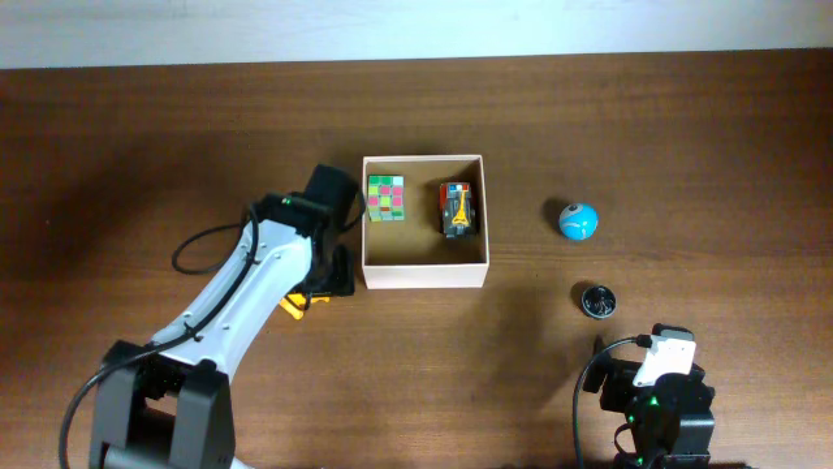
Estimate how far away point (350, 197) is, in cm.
71.3
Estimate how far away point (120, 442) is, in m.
0.441
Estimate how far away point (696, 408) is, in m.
0.600
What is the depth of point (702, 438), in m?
0.600
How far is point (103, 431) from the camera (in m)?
0.442
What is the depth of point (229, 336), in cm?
47.2
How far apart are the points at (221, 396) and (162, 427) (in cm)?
7.0
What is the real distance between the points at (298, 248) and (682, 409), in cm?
41.6
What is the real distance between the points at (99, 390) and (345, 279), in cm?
37.3
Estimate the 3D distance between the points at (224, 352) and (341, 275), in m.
0.325
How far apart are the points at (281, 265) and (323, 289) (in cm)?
22.4
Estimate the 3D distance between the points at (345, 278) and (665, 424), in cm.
41.1
